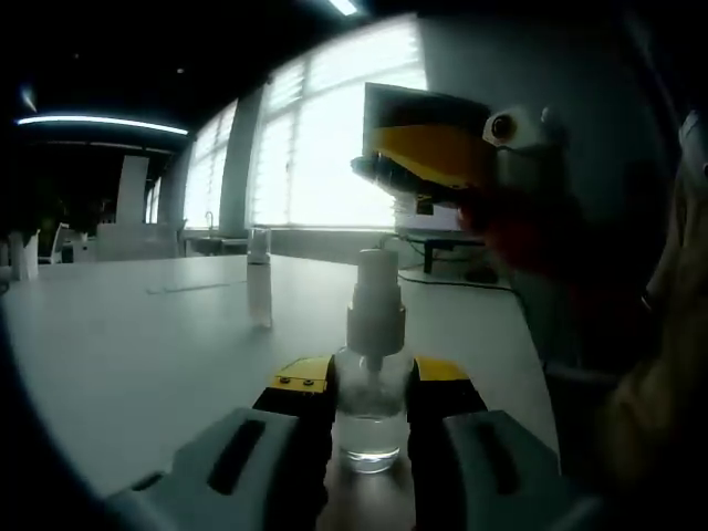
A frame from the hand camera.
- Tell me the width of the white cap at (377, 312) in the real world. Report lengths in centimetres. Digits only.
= 2.0
